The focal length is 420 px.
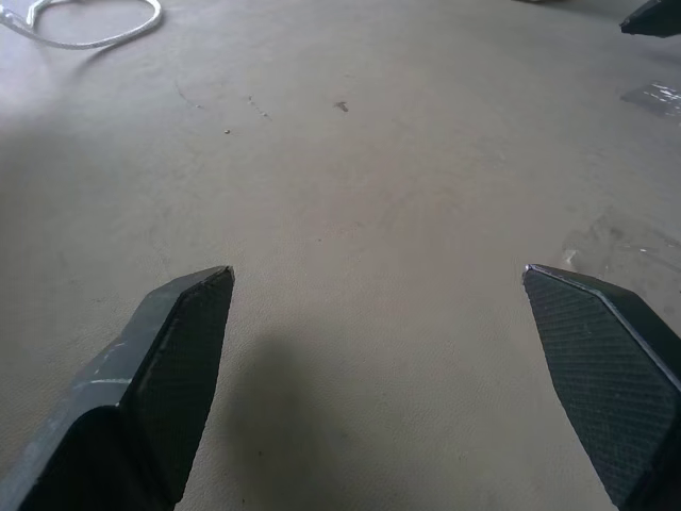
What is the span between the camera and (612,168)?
17.3cm

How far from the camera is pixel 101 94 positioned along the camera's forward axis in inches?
7.53

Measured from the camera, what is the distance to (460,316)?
119mm

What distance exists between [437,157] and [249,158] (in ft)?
0.25

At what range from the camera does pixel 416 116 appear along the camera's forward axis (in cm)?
19.2

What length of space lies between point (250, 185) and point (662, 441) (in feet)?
0.44

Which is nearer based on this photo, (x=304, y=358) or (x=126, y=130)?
(x=304, y=358)

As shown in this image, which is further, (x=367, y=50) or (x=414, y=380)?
(x=367, y=50)

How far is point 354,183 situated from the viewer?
0.518 feet

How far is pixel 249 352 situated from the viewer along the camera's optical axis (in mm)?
108

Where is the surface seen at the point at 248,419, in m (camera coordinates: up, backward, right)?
(-0.038, -0.096, -0.021)

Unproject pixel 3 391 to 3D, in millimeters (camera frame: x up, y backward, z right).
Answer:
(-32, -98, -80)

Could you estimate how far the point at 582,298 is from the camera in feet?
0.26

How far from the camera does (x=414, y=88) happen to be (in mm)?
207

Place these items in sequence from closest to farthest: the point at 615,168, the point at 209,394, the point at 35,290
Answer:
the point at 209,394 → the point at 35,290 → the point at 615,168

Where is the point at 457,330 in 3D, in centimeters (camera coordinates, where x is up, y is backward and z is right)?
(-2.1, -11.6, 3.2)

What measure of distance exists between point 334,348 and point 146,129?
128 mm

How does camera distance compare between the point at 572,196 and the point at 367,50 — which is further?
the point at 367,50

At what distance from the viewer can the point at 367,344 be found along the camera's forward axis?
0.369 ft

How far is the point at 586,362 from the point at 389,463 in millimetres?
47

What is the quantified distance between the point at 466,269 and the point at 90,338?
0.11m

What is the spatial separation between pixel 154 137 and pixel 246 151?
1.54 inches

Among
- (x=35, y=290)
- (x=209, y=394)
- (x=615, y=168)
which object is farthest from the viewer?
(x=615, y=168)
